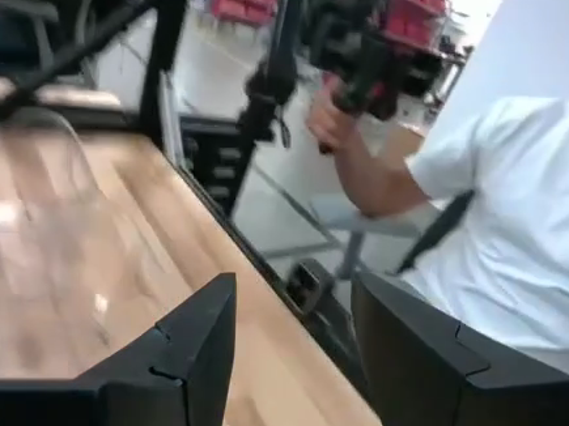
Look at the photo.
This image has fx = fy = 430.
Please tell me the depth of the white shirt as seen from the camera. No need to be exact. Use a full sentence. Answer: As far as I can tell, the white shirt is 61 centimetres from the camera.
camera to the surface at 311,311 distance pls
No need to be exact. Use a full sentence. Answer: From the lens, the surface at 311,311 is about 45 centimetres away.
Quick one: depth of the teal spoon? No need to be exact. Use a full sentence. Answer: The camera can't see the teal spoon from here.
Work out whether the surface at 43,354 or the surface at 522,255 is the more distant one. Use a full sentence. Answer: Depth comparison of the surface at 43,354 and the surface at 522,255: the farther is the surface at 522,255.
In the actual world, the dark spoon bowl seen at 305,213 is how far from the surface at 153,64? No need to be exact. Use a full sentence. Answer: I can't tell, because I don't see any dark spoon bowl.
